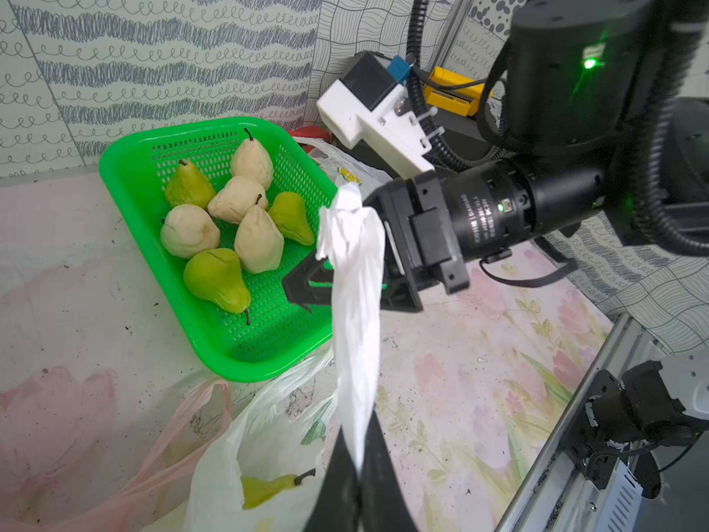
For the spot at pixel (61, 77) versus the spot at pixel (303, 76), closer to the camera is the spot at pixel (61, 77).
The spot at pixel (294, 146) lies at a distance from the green basket at pixel (134, 152) of about 221mm.
In this image, the depth of the green basket at pixel (134, 152) is roughly 411mm.
For the spot at pixel (99, 143) versus the spot at pixel (99, 403), the deeper object is the spot at pixel (99, 143).
From the look of it, the spot at pixel (294, 146) is 496mm from the camera.
The range from the camera to the spot at pixel (434, 129) is 187mm.
From the lens, the spot at pixel (648, 381) is about 384mm away.
